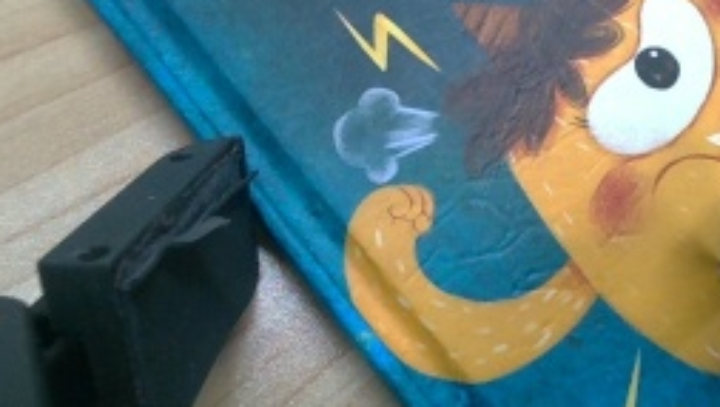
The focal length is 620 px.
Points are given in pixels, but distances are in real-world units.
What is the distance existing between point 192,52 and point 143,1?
0.042 feet

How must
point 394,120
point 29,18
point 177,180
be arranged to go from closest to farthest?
point 177,180 → point 394,120 → point 29,18

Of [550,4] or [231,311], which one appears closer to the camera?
[231,311]

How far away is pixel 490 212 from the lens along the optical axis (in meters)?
0.095

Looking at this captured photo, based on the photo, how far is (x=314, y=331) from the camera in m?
0.096

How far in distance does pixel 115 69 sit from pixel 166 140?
19 millimetres

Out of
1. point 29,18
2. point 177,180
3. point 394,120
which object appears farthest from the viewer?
point 29,18

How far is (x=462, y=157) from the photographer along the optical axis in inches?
3.85

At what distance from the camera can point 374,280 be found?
0.298 feet

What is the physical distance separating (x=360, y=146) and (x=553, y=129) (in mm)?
33

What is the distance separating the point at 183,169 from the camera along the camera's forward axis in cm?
8.2

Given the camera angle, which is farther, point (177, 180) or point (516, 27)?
point (516, 27)

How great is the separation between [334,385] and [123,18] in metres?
0.069

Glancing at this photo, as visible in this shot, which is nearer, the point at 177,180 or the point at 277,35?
the point at 177,180

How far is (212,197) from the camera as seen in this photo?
0.082m

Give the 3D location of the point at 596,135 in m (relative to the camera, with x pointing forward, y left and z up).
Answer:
(0.101, -0.040, 0.012)

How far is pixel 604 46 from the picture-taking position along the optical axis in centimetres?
10.9

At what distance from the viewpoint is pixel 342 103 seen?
10.1cm

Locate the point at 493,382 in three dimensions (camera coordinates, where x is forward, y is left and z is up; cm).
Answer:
(8.6, -1.9, -2.5)

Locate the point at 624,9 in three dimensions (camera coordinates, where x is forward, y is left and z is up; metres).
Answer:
(0.113, -0.051, 0.038)

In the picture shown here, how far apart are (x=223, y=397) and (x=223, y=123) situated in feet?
0.136

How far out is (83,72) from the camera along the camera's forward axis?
0.117 metres

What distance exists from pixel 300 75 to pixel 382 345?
45 millimetres
